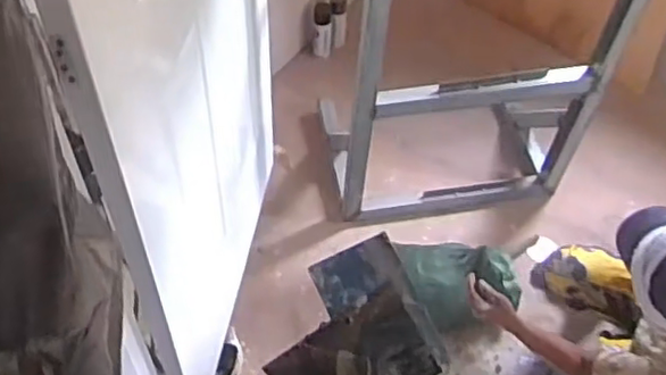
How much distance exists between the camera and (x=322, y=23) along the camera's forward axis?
263.9 cm

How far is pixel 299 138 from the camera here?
2362 mm

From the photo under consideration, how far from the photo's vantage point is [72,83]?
2.482 ft

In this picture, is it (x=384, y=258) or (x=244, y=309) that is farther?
(x=244, y=309)

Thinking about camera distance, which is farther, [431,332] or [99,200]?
[99,200]

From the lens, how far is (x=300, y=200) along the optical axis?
2.263 m

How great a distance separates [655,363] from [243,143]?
99.2 cm

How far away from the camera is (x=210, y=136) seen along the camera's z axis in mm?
1282

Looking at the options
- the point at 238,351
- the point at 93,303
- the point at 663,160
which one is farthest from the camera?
the point at 663,160

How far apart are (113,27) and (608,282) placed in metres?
1.393

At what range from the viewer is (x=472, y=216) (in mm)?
2328

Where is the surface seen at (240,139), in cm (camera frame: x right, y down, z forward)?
(-20.1, -10.3, 156.0)

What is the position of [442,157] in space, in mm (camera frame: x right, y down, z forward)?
(377, -102, 2553)

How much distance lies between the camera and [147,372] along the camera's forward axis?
1271 millimetres

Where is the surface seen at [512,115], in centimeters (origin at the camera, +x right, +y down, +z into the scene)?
(58.6, -23.4, 244.4)

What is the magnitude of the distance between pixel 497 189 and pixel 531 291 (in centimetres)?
35.0

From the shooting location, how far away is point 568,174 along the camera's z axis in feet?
7.447

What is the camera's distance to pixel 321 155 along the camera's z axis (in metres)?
2.303

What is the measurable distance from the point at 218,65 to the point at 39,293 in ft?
2.678

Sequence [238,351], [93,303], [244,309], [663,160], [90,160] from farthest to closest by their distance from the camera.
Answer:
[663,160], [244,309], [238,351], [90,160], [93,303]

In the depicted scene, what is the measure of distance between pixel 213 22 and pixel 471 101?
3.290 feet

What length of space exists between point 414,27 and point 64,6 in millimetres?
1773

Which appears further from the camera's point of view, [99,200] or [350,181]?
[350,181]
